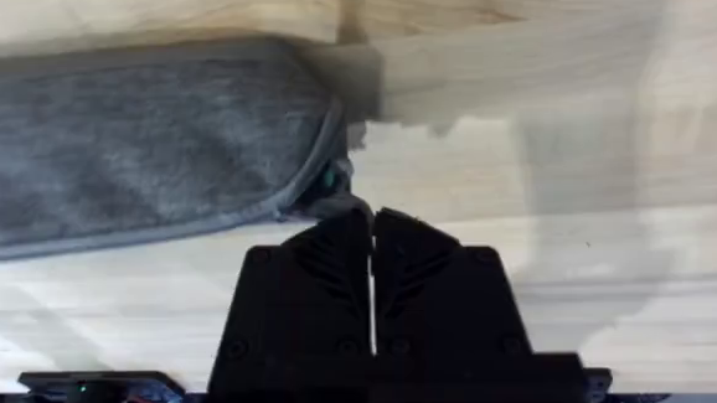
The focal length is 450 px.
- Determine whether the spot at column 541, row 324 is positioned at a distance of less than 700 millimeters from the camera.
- Yes
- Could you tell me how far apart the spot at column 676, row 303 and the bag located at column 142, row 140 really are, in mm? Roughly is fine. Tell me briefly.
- About 399 millimeters apart.
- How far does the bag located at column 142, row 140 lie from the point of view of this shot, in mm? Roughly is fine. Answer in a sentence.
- It's roughly 195 millimeters from the lens.
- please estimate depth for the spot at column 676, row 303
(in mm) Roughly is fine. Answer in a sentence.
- The camera is 359 millimeters from the spot at column 676, row 303.
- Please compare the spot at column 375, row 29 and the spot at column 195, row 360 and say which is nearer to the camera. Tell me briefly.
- The spot at column 375, row 29, I think.
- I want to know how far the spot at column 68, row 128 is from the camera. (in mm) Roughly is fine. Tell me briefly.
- 196 millimeters from the camera.
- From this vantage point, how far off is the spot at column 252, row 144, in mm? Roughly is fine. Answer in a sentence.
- I'd estimate 194 millimeters.
